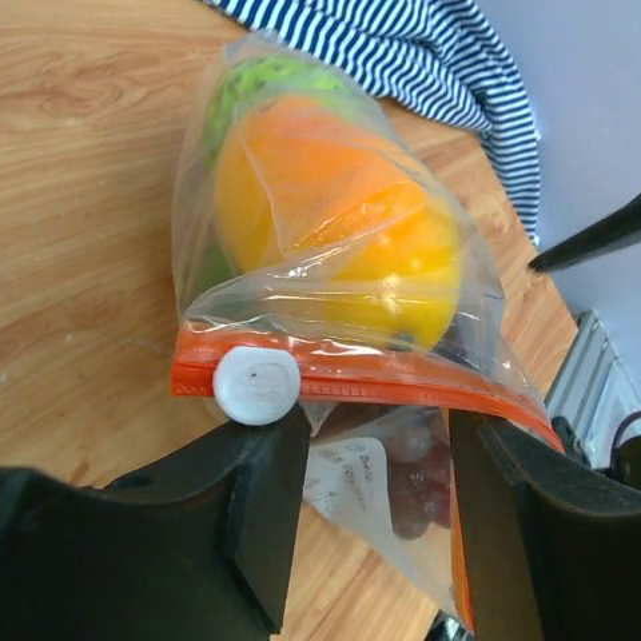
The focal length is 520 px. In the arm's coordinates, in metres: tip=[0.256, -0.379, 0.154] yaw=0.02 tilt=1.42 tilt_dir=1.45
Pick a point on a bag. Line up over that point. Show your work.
Bag: at (339, 290)
Going straight down, the gripper lands at: (170, 466)
Error right in the image ~ -0.029 m (measured in the arm's xy plane; from this camera angle, the point appears right of the landing spot)
Error up in the image ~ 0.014 m
Image right, in the arm's axes = (cos(yaw), sin(yaw)) = (cos(0.02), sin(0.02)) = (1.000, 0.020)
Image up, in the arm's axes = (-sin(yaw), cos(yaw)) = (-0.020, 1.000)
Move = error right * image right + error up * image up = -0.029 * (1.000, 0.020) + 0.014 * (-0.020, 1.000) = (-0.029, 0.013) m
Target = tip + move = (0.256, -0.379) + (-0.029, 0.013) = (0.227, -0.366) m
Distance to move = sqrt((-0.029)**2 + 0.013**2) = 0.032 m
Already lined up (within 0.02 m)? 0.032 >= 0.02, so no
